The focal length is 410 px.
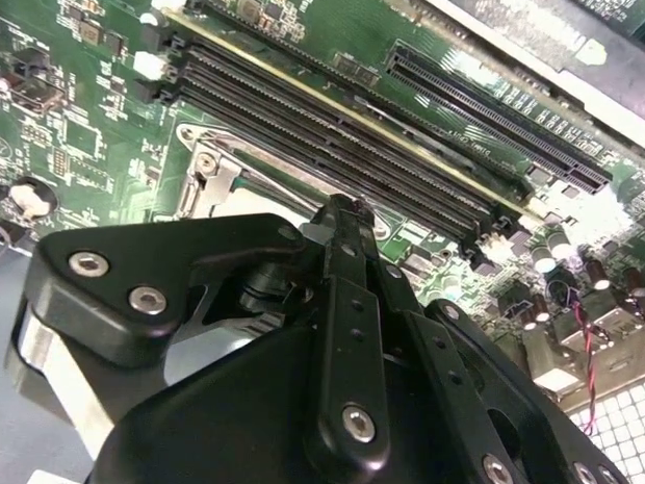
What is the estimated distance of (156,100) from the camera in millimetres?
150

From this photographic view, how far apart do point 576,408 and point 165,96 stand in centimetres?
22.0

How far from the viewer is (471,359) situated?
0.345ft

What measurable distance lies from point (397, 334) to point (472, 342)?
23 mm

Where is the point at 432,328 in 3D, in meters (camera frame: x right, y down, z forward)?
(0.026, 0.020, 0.096)

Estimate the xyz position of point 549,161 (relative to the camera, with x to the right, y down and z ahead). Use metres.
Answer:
(0.079, -0.028, 0.144)

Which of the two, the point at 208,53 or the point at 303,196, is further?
the point at 303,196

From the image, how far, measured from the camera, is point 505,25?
0.070m

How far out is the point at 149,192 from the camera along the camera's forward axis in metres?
0.197

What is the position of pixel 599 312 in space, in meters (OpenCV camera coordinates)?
(0.122, 0.031, 0.181)

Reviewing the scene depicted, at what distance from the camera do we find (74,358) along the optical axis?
6.5 cm

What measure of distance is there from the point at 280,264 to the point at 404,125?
0.256ft

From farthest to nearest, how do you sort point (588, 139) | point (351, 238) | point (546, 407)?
point (588, 139)
point (351, 238)
point (546, 407)

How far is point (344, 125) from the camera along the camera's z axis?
0.509ft

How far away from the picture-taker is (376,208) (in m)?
0.182

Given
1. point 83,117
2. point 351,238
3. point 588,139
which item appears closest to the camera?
point 351,238

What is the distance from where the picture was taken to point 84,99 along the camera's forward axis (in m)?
0.171

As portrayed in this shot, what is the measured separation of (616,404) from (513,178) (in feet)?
0.354

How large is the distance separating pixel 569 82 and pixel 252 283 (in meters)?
0.080

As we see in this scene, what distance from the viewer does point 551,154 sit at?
142 mm

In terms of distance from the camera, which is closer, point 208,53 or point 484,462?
point 484,462

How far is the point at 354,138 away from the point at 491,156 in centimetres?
5.3

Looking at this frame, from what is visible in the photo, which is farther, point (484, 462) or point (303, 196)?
point (303, 196)
